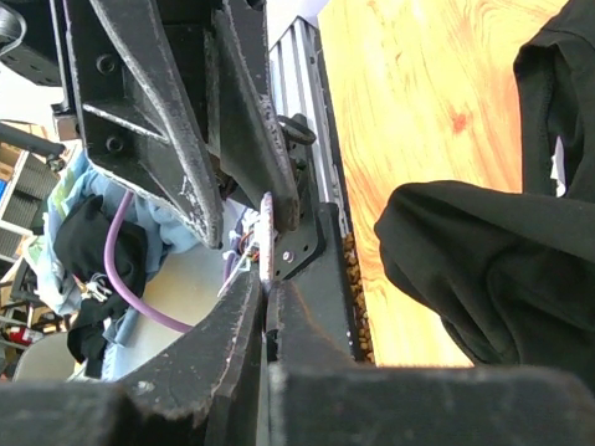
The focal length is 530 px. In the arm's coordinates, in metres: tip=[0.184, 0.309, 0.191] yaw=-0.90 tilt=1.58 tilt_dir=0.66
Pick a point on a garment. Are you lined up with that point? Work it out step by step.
Garment: at (578, 282)
Spot straight below the gripper: (581, 425)
Gap right in the picture: about 0.035 m
Gap up in the picture: about 0.040 m
Picture right, in the arm's axes = (cos(yaw), sin(yaw)) = (cos(-0.90), sin(-0.90)) = (0.622, -0.783)
Picture up, in the arm's axes = (-sin(yaw), cos(yaw)) = (0.783, 0.622)
Move = gap right * picture right + gap up * picture up = 0.035 * (0.622, -0.783) + 0.040 * (0.783, 0.622) = (0.053, -0.003) m
Goal = tip + move = (0.184, 0.309) + (0.053, -0.003) = (0.237, 0.306) m
Distance to move = sqrt(0.053^2 + (-0.003)^2) = 0.053 m
Lined up (within 0.02 m)? 0.053 >= 0.02, so no
